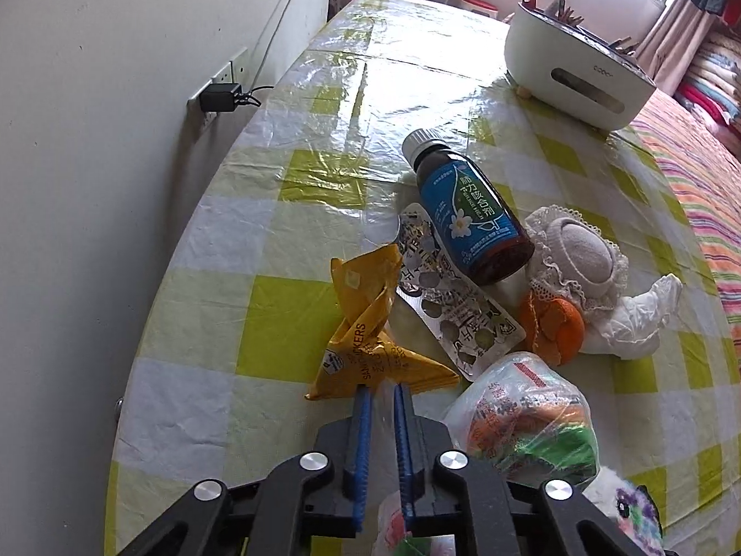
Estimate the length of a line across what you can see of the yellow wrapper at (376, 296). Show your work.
Physical span ≈ 4.8 cm
Edge pixels: (373, 251), (382, 379)
Apparent span = √((382 - 373)² + (379 - 251)²) = 128 px
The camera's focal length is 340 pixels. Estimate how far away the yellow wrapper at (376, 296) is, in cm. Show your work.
Distance from the camera = focal length · physical span / apparent span = 340 · 4.8 / 128 = 12.8 cm
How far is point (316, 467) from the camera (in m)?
0.075
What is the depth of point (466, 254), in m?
0.173
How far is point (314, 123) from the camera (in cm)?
24.3
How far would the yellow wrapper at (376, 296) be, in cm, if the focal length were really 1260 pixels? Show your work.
Distance from the camera = focal length · physical span / apparent span = 1260 · 4.8 / 128 = 47.2 cm
